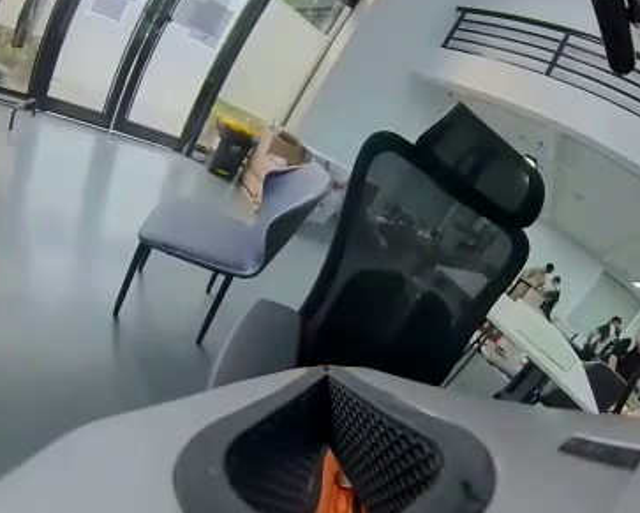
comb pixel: Comb not found
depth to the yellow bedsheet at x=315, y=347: Not visible
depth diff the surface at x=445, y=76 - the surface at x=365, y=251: 2.09 m
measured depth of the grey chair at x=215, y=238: 0.91 m
